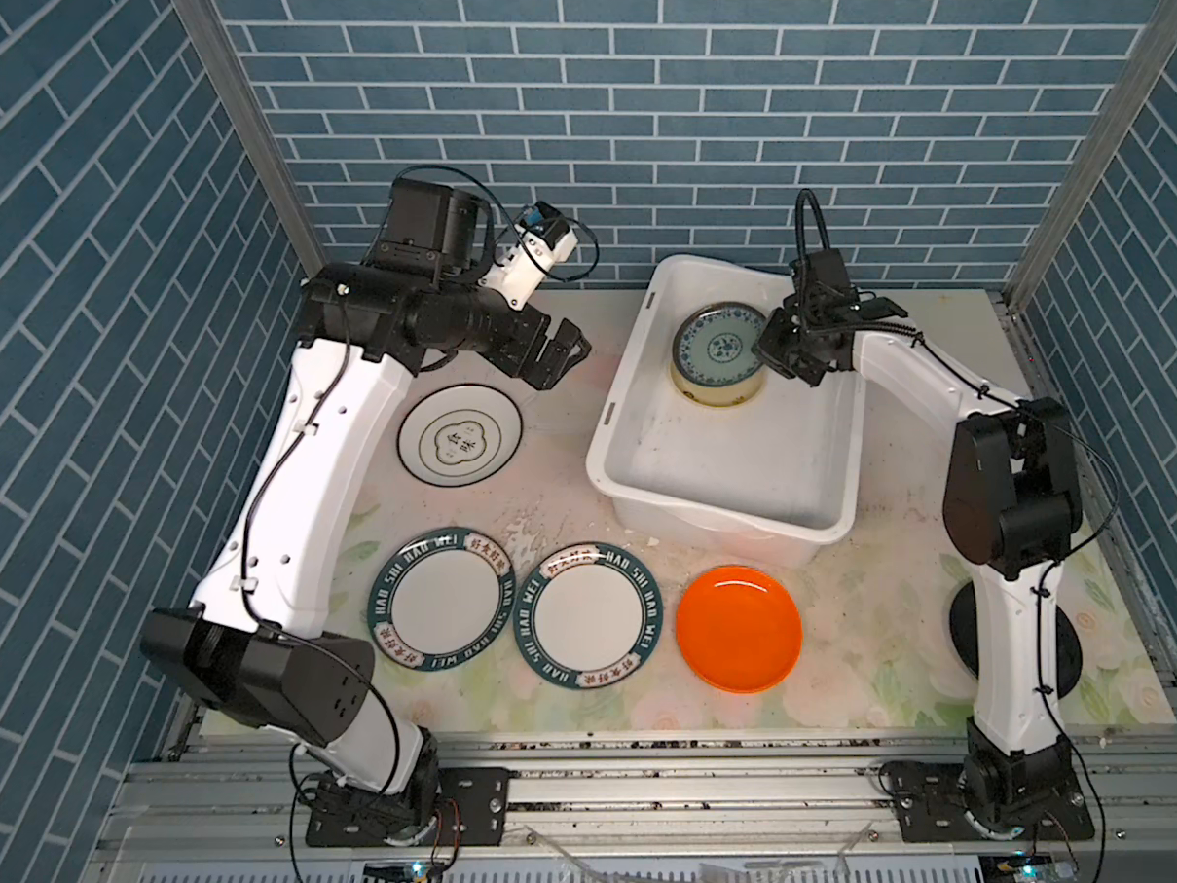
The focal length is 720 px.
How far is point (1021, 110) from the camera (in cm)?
101.0
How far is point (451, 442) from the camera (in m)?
1.045
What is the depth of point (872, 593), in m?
0.904
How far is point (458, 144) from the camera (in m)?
1.047
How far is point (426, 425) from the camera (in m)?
1.048
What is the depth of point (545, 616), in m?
0.887
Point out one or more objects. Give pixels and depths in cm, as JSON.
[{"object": "orange plate", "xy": [738, 626], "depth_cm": 87.0}, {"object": "white plate thin dark rim", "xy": [462, 433], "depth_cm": 104.8}, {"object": "aluminium base rail", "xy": [598, 824], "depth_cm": 74.2}, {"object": "white plastic bin", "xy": [759, 484], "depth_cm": 100.4}]
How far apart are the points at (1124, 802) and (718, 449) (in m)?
0.600
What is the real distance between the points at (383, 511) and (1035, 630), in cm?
78.1
